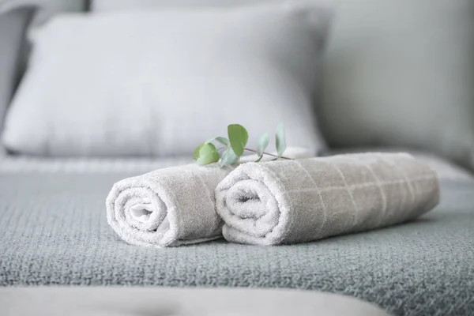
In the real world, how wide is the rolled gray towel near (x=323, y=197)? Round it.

0.1 m

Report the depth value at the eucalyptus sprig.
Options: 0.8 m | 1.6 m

1.6 m

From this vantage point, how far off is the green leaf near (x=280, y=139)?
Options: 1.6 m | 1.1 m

1.6 m

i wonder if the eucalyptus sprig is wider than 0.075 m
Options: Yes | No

No

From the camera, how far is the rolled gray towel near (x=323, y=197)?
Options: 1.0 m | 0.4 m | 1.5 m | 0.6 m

1.5 m

